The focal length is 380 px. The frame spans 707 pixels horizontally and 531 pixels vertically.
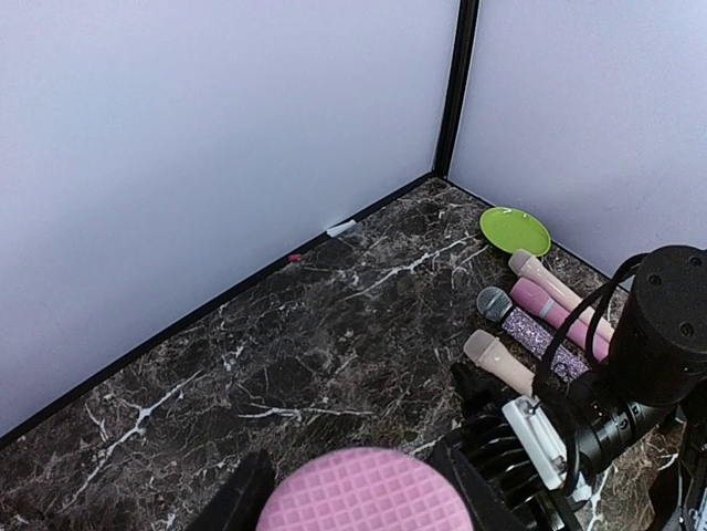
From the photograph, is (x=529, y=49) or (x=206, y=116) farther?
(x=529, y=49)

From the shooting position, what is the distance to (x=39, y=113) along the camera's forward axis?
10.51 inches

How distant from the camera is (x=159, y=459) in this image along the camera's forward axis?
38.9 cm

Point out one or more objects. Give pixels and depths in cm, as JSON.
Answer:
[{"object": "green plate", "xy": [515, 230], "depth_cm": 70.9}]

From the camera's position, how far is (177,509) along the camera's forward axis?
6.5 cm

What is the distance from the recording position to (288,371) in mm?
492

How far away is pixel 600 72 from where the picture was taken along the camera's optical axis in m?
0.513

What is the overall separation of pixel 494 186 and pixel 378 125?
1.121 feet

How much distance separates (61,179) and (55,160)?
0.023 m

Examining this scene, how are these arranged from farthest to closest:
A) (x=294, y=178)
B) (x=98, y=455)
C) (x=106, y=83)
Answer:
(x=294, y=178) → (x=98, y=455) → (x=106, y=83)

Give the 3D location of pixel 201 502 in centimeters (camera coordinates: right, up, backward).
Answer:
(-3.5, -5.8, -7.6)

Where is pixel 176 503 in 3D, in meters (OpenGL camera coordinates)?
(-0.036, -0.050, -0.065)

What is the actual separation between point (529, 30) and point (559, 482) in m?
0.761

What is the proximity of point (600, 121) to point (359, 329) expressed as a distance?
1.918 ft

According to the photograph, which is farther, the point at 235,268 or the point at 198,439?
the point at 235,268

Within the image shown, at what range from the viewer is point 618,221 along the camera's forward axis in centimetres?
62.5

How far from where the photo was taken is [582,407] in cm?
16.3

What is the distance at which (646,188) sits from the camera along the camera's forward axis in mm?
547
